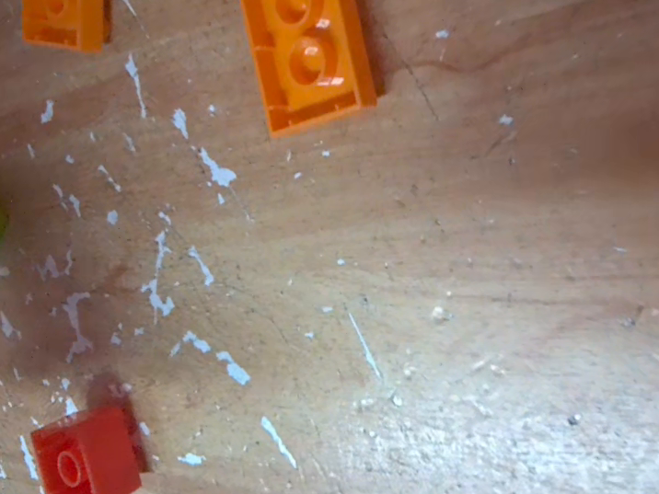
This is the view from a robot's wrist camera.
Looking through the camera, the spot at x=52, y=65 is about twenty-five centimetres away.
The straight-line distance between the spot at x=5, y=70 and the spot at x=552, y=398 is twenty-five centimetres.
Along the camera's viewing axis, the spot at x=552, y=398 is sixteen centimetres out.
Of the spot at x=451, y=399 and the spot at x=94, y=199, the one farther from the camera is the spot at x=94, y=199.
